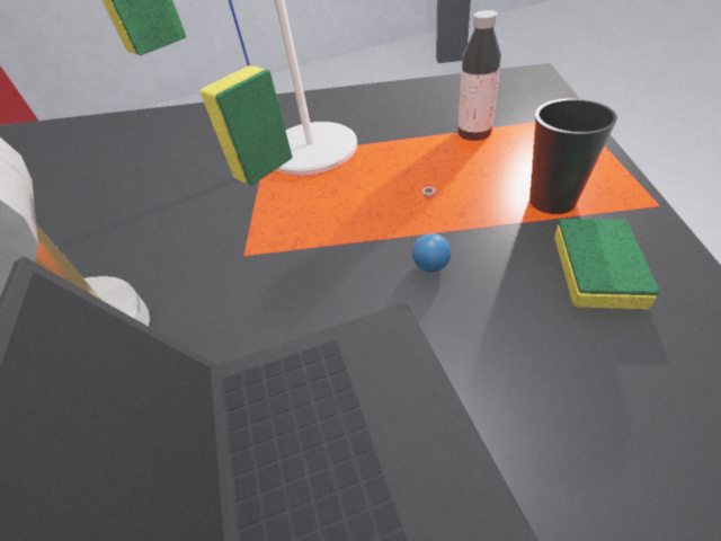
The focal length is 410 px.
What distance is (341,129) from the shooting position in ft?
2.302

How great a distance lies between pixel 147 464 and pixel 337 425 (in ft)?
0.464

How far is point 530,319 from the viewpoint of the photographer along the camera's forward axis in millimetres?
410

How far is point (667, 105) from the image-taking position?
75.47 inches

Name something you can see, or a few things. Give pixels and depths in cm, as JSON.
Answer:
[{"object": "bottle", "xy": [479, 79], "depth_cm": 58.6}, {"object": "sponge", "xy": [248, 123], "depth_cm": 42.4}, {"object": "cup", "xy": [567, 151], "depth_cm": 44.2}]

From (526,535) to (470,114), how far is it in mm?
545

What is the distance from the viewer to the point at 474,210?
1.757 feet

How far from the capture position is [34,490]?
0.198 meters

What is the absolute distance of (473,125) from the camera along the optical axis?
0.636m

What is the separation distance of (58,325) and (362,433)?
0.229 meters

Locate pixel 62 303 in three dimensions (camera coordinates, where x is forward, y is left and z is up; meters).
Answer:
(0.275, 0.198, -0.022)

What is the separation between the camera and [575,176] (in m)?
0.465

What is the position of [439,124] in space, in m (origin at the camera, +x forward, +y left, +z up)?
(0.704, -0.135, 0.249)

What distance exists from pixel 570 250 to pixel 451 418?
223 mm

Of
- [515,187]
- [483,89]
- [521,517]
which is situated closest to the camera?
[521,517]

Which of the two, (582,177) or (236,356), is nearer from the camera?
(236,356)

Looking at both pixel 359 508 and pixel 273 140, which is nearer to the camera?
pixel 359 508

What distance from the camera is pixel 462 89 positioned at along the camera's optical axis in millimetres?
614
